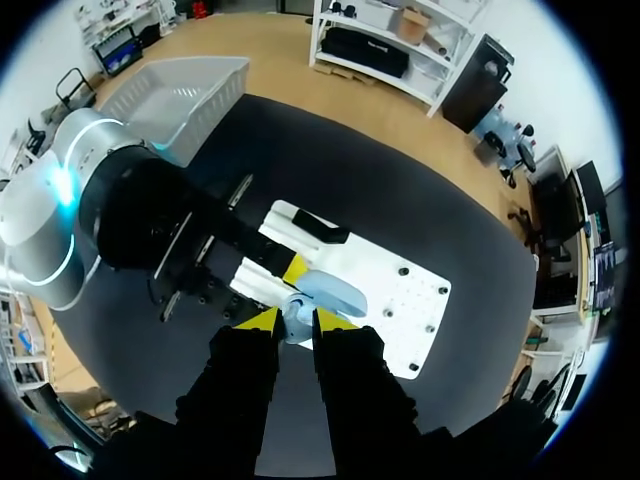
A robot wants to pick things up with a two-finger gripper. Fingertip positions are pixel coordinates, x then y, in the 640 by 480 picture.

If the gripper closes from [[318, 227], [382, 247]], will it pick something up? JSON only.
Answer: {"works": false, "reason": "finger_hits_object"}

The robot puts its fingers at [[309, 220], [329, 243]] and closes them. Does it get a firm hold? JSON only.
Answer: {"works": false, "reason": "too_narrow"}

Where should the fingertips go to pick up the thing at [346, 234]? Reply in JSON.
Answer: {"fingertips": [[311, 245], [324, 217]]}

